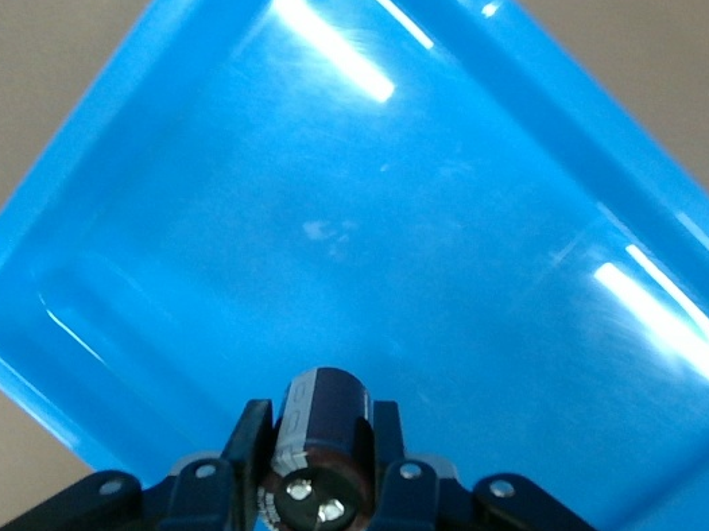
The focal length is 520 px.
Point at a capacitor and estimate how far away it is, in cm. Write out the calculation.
Position in the image: (314, 496)
Endpoints: (272, 458), (372, 458)
Apparent size = 372 − 272 = 100 px
Actual size ≈ 2.5 cm
Distance from the camera = focal length × actual size / apparent size = 520 × 2.5 / 100 = 13.0 cm
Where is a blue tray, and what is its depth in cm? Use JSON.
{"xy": [336, 159], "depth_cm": 22.9}
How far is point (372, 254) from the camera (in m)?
0.236
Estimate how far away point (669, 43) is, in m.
0.208
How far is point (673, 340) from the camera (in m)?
0.232
